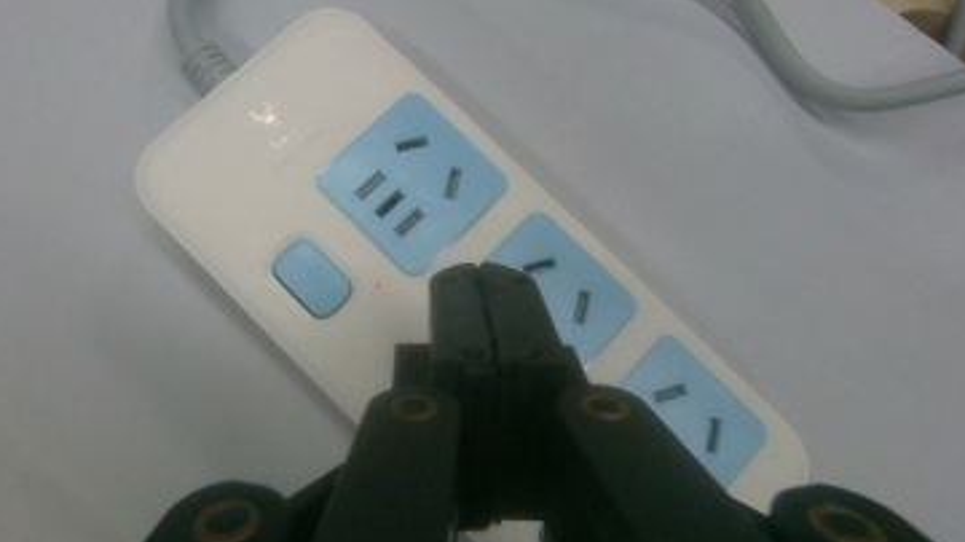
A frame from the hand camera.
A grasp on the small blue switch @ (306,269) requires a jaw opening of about 1.1 cm.
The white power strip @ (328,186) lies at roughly 13.6 cm from the camera.
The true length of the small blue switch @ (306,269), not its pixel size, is 1.8 cm.
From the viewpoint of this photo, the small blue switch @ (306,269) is 13.2 cm away.
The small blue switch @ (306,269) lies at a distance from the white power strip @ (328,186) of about 2.0 cm.
